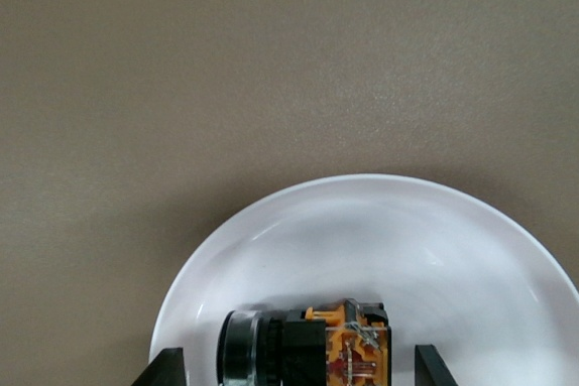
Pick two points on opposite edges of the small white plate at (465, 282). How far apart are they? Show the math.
Real size: about 17.2 cm
Opposite edges: (153, 342), (573, 286)
Size in the image = sqrt((573 - 153)^2 + (342 - 286)^2) = 424 px
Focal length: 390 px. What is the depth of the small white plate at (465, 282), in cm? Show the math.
Depth = focal length * real size / size in the image = 390 * 17.2 / 424 = 15.8 cm
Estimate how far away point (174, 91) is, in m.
0.167
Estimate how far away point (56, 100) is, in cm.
17.1
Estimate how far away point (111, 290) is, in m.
0.181
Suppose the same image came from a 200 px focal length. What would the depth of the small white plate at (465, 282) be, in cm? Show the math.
Depth = focal length * real size / size in the image = 200 * 17.2 / 424 = 8.1 cm
